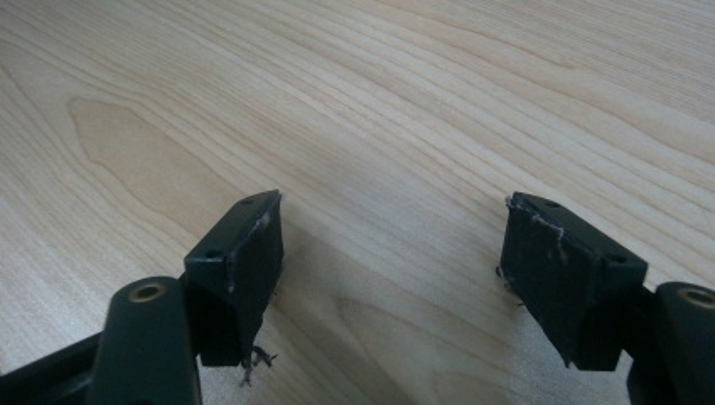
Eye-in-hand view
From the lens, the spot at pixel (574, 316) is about 0.067 m away.
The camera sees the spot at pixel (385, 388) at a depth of 0.091 m.
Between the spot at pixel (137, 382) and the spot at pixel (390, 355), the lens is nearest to the spot at pixel (137, 382).
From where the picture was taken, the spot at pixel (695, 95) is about 0.139 m away.
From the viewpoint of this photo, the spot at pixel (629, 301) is 0.062 m away.
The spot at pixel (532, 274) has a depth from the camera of 0.080 m.
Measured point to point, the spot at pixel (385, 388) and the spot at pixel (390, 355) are 0.008 m apart.
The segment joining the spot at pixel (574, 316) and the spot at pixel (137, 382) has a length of 0.071 m.
